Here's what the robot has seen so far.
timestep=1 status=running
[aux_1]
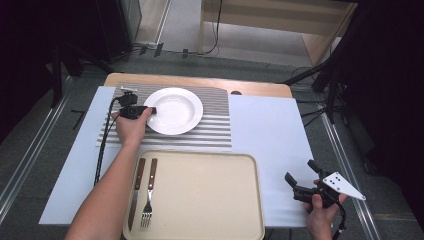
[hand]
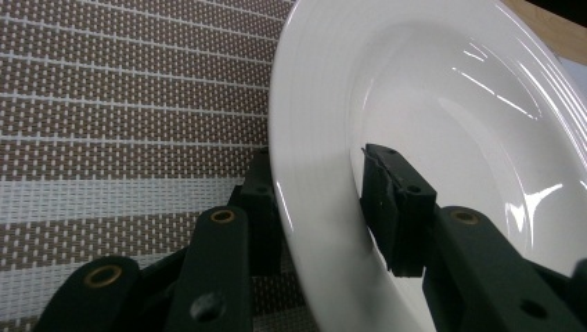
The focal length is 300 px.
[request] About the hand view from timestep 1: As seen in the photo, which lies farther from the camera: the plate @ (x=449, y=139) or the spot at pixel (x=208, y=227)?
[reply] the plate @ (x=449, y=139)
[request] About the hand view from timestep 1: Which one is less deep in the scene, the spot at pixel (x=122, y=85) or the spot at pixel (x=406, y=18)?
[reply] the spot at pixel (x=122, y=85)
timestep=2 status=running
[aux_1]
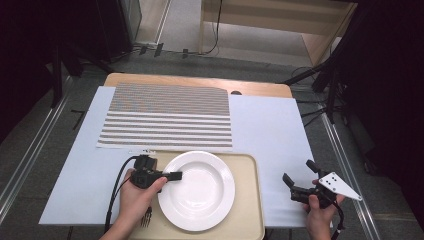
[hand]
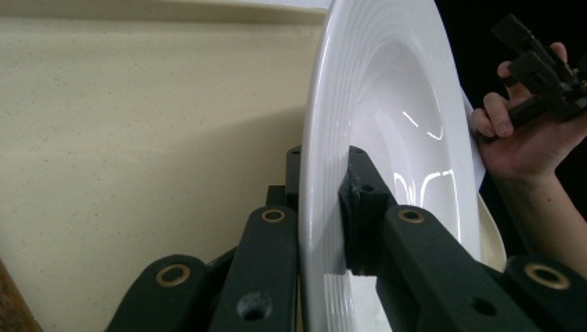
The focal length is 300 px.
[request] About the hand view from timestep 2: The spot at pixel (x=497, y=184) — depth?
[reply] ~40.4 centimetres
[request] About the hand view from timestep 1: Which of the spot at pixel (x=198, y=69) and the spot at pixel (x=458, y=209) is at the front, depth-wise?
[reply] the spot at pixel (x=458, y=209)
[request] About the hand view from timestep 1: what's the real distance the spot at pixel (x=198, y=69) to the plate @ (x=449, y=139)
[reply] ~12.7 centimetres
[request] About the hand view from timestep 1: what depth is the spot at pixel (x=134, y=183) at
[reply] ~9.2 centimetres
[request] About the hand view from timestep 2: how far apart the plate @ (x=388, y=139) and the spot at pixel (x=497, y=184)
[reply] ~31.8 centimetres
